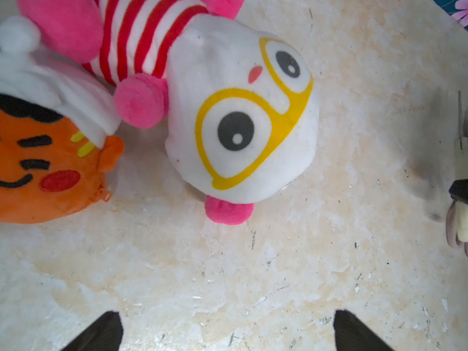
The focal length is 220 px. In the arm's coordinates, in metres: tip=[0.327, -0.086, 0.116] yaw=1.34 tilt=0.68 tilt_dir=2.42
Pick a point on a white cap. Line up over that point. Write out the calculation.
White cap: at (11, 67)
Going straight down, the gripper lands at: (188, 273)
Offset right in the picture ≈ -0.098 m
Offset up in the picture ≈ 0.106 m
Picture right, in the arm's axes = (cos(yaw), sin(yaw)) = (cos(1.34), sin(1.34)) = (0.229, 0.973)
Picture up, in the arm's axes = (-sin(yaw), cos(yaw)) = (-0.973, 0.229)
Move = offset right × picture right + offset up × picture up = -0.098 × (0.229, 0.973) + 0.106 × (-0.973, 0.229) = (-0.126, -0.071) m
New position = tip + move = (0.327, -0.086) + (-0.126, -0.071) = (0.201, -0.157) m
Length of the move = √((-0.126)² + (-0.071)²) = 0.145 m
Lined up before moving (within 0.02 m)? 0.145 ≥ 0.02, so no
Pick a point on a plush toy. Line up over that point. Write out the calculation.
Plush toy: at (19, 119)
Going straight down, the gripper lands at: (188, 273)
Offset right in the picture ≈ -0.097 m
Offset up in the picture ≈ 0.087 m
Picture right, in the arm's axes = (cos(yaw), sin(yaw)) = (cos(1.34), sin(1.34)) = (0.229, 0.973)
Picture up, in the arm's axes = (-sin(yaw), cos(yaw)) = (-0.973, 0.229)
Move = offset right × picture right + offset up × picture up = -0.097 × (0.229, 0.973) + 0.087 × (-0.973, 0.229) = (-0.107, -0.074) m
New position = tip + move = (0.327, -0.086) + (-0.107, -0.074) = (0.220, -0.160) m
Length of the move = √((-0.107)² + (-0.074)²) = 0.130 m
Lined up before moving (within 0.02 m)? 0.130 ≥ 0.02, so no
